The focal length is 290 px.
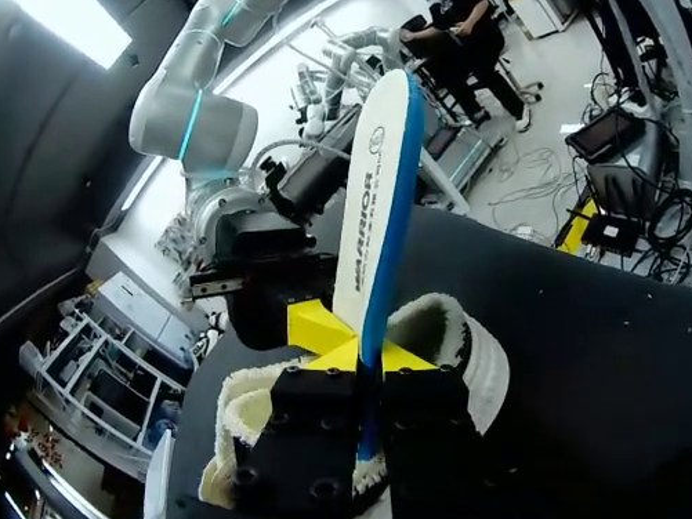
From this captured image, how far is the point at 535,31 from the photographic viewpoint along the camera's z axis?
2.18 meters

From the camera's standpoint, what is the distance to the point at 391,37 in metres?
1.24

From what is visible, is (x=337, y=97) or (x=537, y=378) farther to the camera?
(x=337, y=97)

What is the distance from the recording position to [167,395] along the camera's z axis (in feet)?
8.89

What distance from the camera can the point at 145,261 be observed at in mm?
4151

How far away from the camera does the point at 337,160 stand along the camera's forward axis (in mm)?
1198

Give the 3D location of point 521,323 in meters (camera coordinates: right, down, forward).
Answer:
(0.101, 0.040, 0.146)

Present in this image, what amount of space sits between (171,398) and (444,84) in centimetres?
429.5

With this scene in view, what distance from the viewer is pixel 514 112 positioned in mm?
1580

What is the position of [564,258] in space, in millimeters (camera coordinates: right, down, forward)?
(134, 2, 145)

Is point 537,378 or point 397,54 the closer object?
point 537,378

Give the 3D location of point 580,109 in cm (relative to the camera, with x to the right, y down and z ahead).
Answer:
(142.1, -89.4, 117.0)

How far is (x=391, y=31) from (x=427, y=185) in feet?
3.27

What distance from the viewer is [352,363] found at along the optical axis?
0.10m

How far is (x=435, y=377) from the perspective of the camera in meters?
0.09

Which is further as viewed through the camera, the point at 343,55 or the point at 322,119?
the point at 322,119

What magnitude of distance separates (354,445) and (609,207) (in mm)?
1049

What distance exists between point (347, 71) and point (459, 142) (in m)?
0.79

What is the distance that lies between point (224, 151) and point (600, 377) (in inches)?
15.23

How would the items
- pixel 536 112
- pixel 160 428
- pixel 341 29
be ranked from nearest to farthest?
pixel 536 112, pixel 160 428, pixel 341 29

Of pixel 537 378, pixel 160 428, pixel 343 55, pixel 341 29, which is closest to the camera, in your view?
pixel 537 378

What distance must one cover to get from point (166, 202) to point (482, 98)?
472.5 cm

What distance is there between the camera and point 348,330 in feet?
0.45
